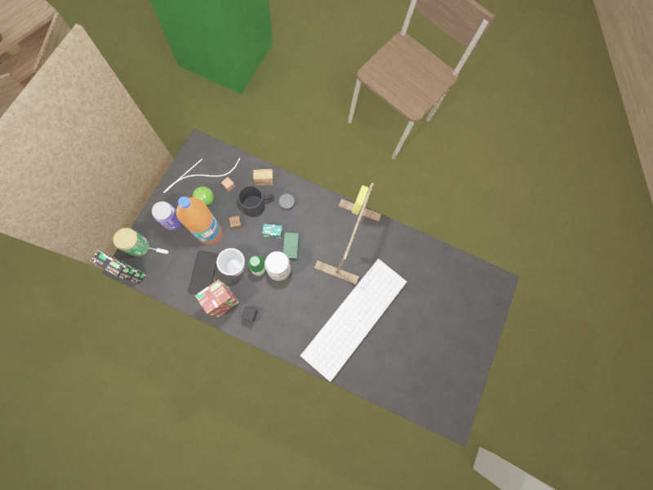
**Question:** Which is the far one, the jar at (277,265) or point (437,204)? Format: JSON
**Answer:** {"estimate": "point (437,204)"}

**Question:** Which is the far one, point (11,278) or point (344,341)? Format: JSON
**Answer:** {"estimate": "point (11,278)"}

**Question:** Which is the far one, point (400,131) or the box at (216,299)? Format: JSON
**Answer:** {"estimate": "point (400,131)"}

